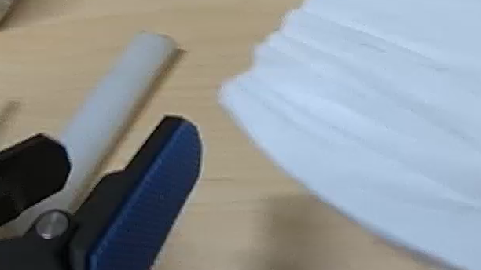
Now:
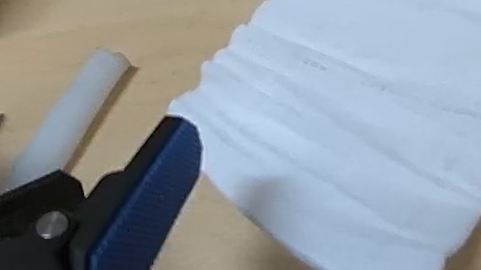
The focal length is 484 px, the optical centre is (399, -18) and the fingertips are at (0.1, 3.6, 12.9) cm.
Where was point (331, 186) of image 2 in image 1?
[396, 161]
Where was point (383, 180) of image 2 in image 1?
[447, 156]
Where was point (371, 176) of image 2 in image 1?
[435, 152]
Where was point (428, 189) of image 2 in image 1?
out of view
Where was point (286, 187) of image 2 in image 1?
[350, 163]
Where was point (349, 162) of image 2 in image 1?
[412, 139]
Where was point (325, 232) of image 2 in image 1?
[395, 205]
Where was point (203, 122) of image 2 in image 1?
[259, 104]
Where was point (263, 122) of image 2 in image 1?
[321, 102]
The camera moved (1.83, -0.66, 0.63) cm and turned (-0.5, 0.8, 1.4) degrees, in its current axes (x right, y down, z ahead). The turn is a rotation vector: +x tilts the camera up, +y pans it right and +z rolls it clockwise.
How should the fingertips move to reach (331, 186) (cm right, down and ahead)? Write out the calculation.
Match in image 1: (396, 161)
Lens distortion: noticeable, but triangulation still works here
Without the rotation = (396, 161) rotated by (0.5, -0.8, -1.4) degrees = (394, 156)
Parallax in x = 394 - 331 = 63 px
Pixels from centre = 394 - 399 = -5 px
Depth = (focal length × move right - pixels from centre × move ahead) / parallax = (484 × 1.83 - (-5) × 0.63) / 63 = (885.72 - (-3.15)) / 63 = 888.87 / 63 = 14.1 cm
Right of the camera ≈ -2.1 cm
Down from the camera ≈ 6.4 cm
From the fingertips = (right, down, depth) - fingertips = (-2.1, 6.4, 14.1) - (0.1, 3.6, 12.9) = (-2.2, 2.8, 1.2) cm
Is that point where the fingertips would close? no
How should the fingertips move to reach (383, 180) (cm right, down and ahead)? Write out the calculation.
Match in image 1: (447, 156)
Lens distortion: noticeable, but triangulation still works here
Without the rotation = (447, 156) rotated by (0.5, -0.8, -1.4) degrees = (444, 150)
Parallax in x = 444 - 383 = 61 px
Pixels from centre = 444 - 399 = 45 px
Depth = (focal length × move right - pixels from centre × move ahead) / parallax = (484 × 1.83 - 45 × 0.63) / 61 = (885.72 - 28.35) / 61 = 857.37 / 61 = 14.1 cm
Right of the camera ≈ -0.5 cm
Down from the camera ≈ 6.1 cm
From the fingertips = (right, down, depth) - fingertips = (-0.5, 6.1, 14.1) - (0.1, 3.6, 12.9) = (-0.6, 2.5, 1.2) cm
Is that point where the fingertips would close? no
